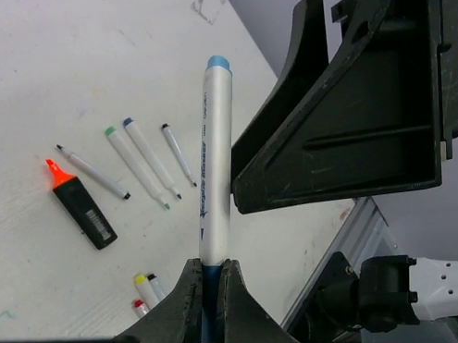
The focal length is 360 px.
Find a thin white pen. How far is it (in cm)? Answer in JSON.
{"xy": [130, 127], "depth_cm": 42.2}
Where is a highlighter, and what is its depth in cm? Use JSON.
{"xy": [69, 189], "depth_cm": 34.2}
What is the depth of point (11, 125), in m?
0.341
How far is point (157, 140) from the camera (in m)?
0.447
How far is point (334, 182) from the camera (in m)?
0.155
